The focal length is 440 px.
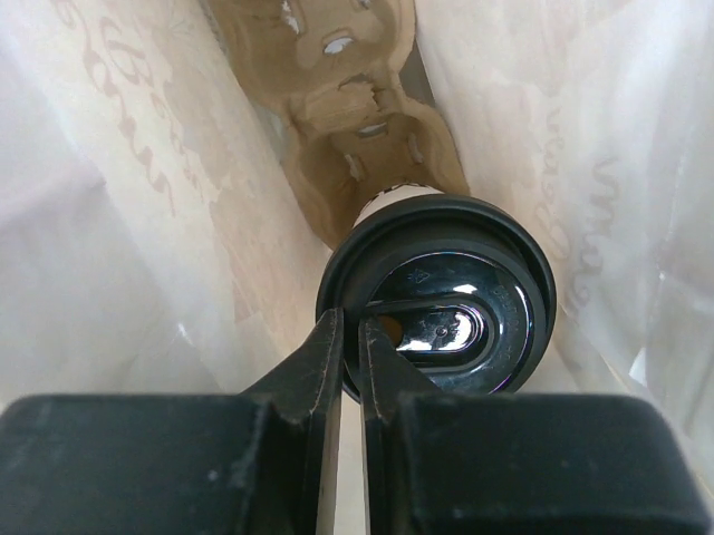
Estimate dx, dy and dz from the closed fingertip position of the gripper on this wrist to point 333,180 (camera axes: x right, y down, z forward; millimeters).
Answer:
(-14, -75, 138)

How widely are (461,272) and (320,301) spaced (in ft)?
0.16

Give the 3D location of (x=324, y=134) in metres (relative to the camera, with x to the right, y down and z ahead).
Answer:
(-0.021, -0.082, 0.269)

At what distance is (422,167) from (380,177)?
2.9 cm

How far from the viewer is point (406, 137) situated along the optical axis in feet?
0.89

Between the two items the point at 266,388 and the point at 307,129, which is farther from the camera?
the point at 307,129

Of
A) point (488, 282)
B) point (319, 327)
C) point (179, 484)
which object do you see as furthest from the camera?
point (488, 282)

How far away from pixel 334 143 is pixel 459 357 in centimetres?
17.6

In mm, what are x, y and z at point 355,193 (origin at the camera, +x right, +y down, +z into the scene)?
(-2, -50, 299)

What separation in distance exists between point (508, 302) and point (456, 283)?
0.75 inches

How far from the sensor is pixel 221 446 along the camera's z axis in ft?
0.12

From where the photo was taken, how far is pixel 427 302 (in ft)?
0.47

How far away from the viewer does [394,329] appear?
0.15m

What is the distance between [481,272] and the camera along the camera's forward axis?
5.67 inches

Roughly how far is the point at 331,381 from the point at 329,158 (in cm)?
21.2

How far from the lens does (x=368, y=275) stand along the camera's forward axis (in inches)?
5.58

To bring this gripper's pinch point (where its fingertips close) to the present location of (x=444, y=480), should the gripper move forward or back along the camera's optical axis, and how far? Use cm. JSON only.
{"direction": "back", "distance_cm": 11.6}

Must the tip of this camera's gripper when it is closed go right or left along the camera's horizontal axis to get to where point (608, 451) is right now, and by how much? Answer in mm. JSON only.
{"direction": "right", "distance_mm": 21}

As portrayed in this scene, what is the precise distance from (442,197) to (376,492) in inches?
3.97

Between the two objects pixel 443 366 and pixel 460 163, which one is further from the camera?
pixel 460 163

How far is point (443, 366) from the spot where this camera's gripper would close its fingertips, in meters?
0.04

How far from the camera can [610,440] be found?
32 millimetres

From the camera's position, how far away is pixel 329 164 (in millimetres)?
283

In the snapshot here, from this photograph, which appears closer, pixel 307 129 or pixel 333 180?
pixel 307 129

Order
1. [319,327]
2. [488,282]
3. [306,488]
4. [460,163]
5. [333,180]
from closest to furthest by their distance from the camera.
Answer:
[306,488], [319,327], [488,282], [460,163], [333,180]

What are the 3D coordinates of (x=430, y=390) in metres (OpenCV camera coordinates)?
(0.013, 0.023, 0.082)

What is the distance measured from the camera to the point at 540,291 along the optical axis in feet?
0.50
